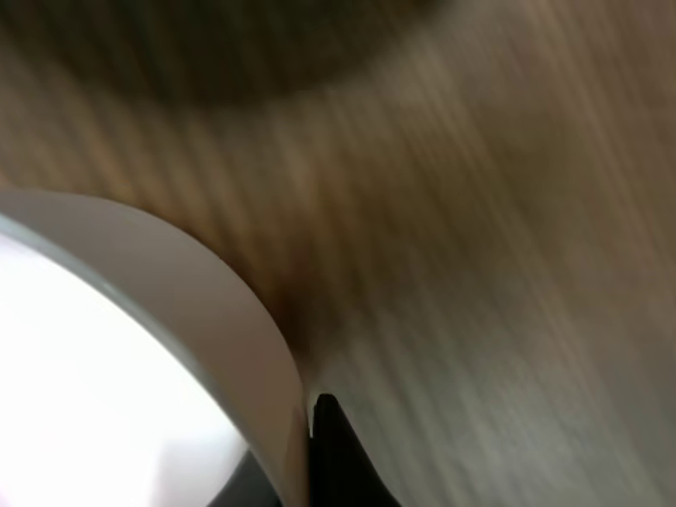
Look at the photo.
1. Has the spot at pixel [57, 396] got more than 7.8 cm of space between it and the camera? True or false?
True
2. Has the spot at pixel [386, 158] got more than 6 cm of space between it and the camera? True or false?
True
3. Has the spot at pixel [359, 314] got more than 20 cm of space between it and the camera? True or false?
False
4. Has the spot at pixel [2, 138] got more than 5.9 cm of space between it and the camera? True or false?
True
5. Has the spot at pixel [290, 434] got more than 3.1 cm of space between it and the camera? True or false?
True
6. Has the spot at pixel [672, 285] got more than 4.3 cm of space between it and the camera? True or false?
True
